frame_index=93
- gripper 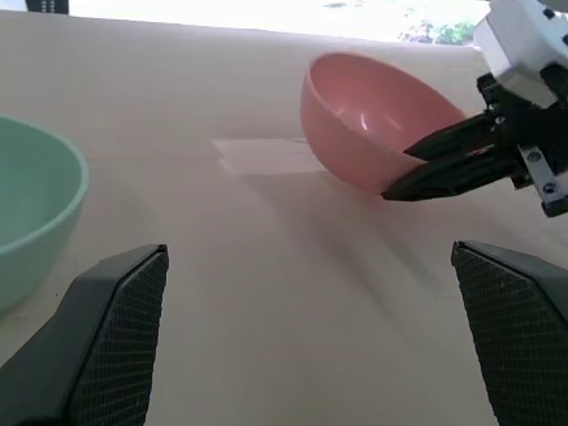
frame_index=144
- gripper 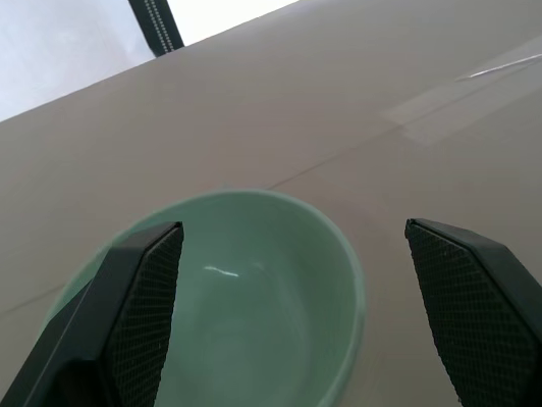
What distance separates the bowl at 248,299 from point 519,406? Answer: 15.1 centimetres.
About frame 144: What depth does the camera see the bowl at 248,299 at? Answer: 20.5 centimetres.
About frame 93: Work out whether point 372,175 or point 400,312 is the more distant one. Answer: Point 372,175.
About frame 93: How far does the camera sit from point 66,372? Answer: 6.0 centimetres.
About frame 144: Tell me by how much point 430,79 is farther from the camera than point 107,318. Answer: 29.4 centimetres.
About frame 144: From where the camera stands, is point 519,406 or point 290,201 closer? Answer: Point 519,406.
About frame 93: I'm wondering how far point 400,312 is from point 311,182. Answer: 13.3 centimetres.
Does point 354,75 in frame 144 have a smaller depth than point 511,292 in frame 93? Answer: No.
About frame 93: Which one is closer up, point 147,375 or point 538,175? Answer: Point 147,375.
